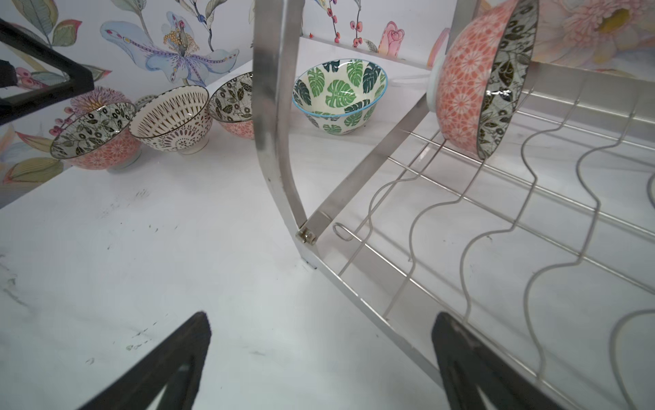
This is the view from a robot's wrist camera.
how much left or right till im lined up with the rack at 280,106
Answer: 1.9 cm left.
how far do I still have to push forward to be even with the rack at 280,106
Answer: 4.8 cm.
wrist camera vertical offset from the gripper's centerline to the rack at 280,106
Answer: 7.5 cm up.
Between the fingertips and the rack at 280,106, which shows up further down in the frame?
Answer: The fingertips.
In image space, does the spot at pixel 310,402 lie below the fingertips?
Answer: Yes.
